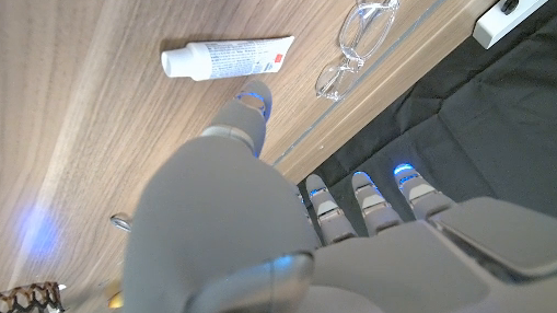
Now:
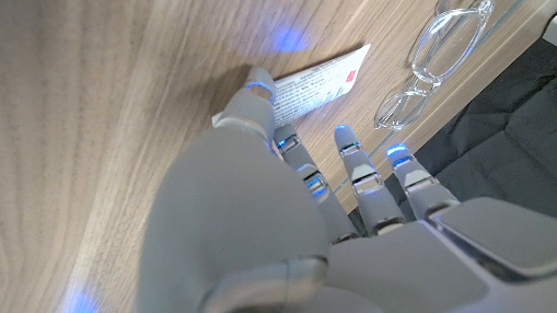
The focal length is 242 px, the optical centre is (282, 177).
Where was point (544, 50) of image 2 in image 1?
[473, 47]
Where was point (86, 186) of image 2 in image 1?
[58, 109]
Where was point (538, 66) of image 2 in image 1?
[469, 60]
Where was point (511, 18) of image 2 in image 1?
[435, 14]
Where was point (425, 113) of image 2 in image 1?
[363, 89]
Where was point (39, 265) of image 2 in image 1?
[15, 173]
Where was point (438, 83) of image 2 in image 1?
[361, 62]
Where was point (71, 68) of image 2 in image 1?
[50, 13]
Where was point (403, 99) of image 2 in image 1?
[339, 73]
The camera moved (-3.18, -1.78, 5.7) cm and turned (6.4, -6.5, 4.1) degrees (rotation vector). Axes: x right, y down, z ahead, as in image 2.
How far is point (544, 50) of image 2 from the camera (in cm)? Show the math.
In image 1: (473, 47)
Lens distortion: small, but non-square pixels can throw off triangulation
Depth ≈ 49.9 cm
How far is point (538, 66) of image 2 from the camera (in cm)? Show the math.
In image 1: (469, 60)
Lens distortion: small, but non-square pixels can throw off triangulation
Depth ≈ 50.6 cm
